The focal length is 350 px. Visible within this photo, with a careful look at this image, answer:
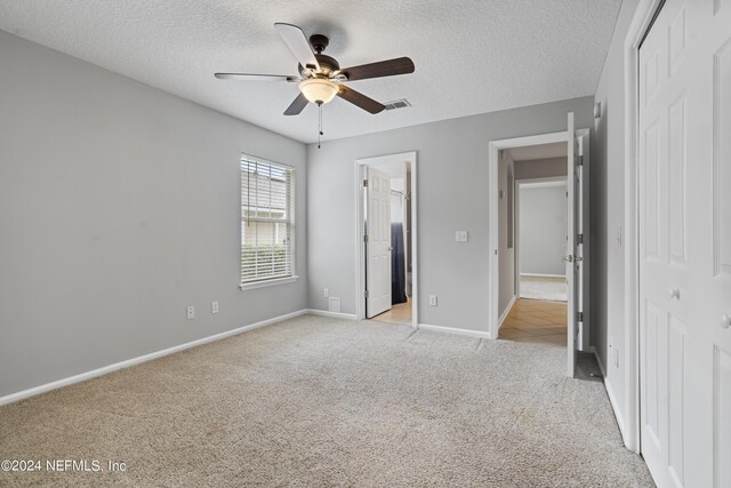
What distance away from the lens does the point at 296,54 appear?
2.07 m

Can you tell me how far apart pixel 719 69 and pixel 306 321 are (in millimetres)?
4344

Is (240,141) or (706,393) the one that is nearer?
(706,393)

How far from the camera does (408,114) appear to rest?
395 centimetres

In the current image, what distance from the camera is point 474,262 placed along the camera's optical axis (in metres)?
3.98

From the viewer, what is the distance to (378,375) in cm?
286

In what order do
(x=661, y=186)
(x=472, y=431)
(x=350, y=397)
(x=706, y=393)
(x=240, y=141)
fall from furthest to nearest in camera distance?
(x=240, y=141)
(x=350, y=397)
(x=472, y=431)
(x=661, y=186)
(x=706, y=393)

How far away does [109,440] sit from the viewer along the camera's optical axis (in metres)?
1.96

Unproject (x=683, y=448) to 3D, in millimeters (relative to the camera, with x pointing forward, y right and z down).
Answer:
(1252, 1137, 731)

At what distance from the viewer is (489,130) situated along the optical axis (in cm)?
388

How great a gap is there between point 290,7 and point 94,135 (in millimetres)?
1962

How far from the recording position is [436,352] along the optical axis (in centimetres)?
342

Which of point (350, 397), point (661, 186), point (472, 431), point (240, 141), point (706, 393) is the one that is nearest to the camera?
point (706, 393)

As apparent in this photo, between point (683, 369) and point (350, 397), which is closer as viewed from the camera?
point (683, 369)

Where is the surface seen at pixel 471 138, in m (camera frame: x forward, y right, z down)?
(3.98, 1.20, -1.20)

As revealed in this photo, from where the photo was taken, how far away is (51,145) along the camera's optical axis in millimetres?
2594

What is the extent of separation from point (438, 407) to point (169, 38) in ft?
10.2

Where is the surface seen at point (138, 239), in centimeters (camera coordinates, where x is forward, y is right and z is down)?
(314, -203, -4)

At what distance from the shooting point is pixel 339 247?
193 inches

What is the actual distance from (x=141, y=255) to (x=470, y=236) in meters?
3.33

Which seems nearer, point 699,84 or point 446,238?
point 699,84

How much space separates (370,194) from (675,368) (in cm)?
394

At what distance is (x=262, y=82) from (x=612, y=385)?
11.7 ft
